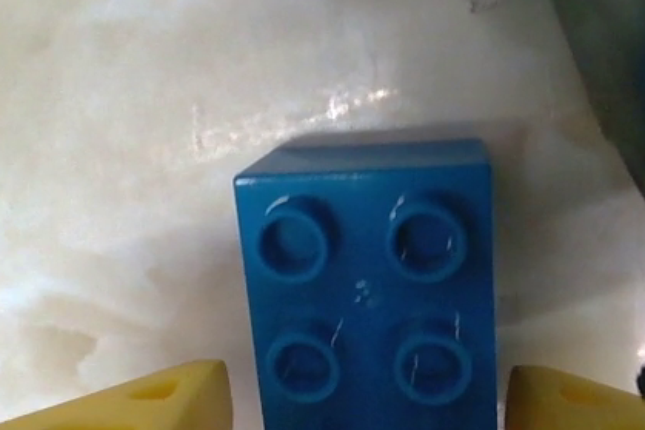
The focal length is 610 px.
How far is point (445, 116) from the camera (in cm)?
8.9
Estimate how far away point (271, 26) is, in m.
0.09
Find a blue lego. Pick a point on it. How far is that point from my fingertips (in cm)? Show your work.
Where the fingertips would meet: pixel (369, 394), depth ≈ 9.4 cm
Blue lego: pixel (368, 238), depth ≈ 7.4 cm
Ahead = object depth − fingertip depth = 7.4 − 9.4 = -2.0 cm
Right of the fingertips ≈ 0.0 cm
Down from the fingertips ≈ -2.6 cm
Total distance = √(ahead² + right² + down²) = √((-2.0)² + 0.0² + (-2.6)²) = 3.3 cm
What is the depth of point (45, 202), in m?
0.10
